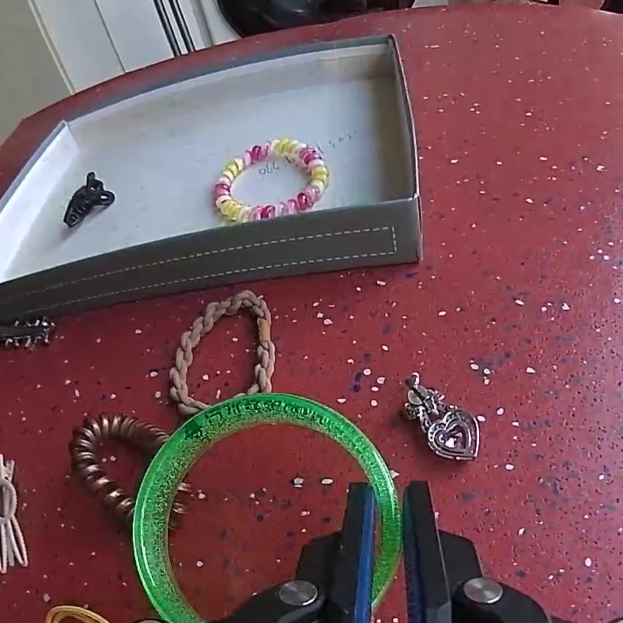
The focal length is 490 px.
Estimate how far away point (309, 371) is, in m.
0.19
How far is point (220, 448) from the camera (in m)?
0.18
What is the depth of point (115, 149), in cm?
31.4
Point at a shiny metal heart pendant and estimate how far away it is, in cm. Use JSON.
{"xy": [449, 429], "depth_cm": 16.7}
